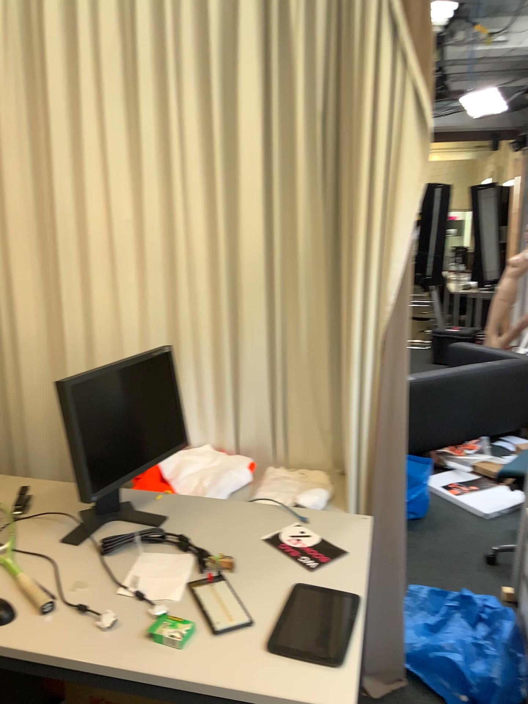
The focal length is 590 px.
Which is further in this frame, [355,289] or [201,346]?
[201,346]

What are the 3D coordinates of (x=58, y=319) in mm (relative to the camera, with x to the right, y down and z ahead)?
(-801, -99, 2287)

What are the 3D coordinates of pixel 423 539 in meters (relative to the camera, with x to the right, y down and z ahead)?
(0.87, 1.05, 3.17)

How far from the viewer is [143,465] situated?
1.87m

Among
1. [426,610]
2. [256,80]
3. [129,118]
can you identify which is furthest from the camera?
[426,610]

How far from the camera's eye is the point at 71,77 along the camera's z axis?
2.06 meters

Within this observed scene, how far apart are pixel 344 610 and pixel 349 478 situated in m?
0.68

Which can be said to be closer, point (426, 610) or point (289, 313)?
point (289, 313)

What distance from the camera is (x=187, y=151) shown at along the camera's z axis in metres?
2.06

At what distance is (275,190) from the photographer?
2014mm

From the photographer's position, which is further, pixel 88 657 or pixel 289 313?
pixel 289 313

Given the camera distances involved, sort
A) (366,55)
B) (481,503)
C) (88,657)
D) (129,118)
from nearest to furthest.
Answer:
(88,657), (366,55), (129,118), (481,503)

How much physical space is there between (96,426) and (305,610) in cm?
76

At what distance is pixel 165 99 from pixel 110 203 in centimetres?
42

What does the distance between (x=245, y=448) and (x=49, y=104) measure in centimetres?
148

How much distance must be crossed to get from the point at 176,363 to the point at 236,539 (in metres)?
0.83

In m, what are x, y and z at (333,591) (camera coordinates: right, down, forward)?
(0.17, 0.62, 1.46)

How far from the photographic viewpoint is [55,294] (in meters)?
2.27

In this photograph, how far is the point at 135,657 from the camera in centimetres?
124

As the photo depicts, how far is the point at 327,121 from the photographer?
1.93 meters

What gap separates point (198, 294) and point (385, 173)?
813 millimetres

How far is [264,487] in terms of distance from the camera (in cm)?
219

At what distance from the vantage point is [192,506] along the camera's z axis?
6.41 ft
